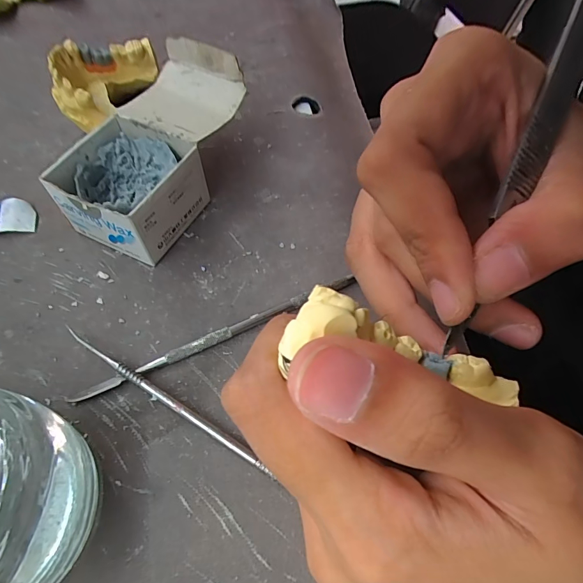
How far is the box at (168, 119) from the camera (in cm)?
19.6
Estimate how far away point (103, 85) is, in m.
0.22
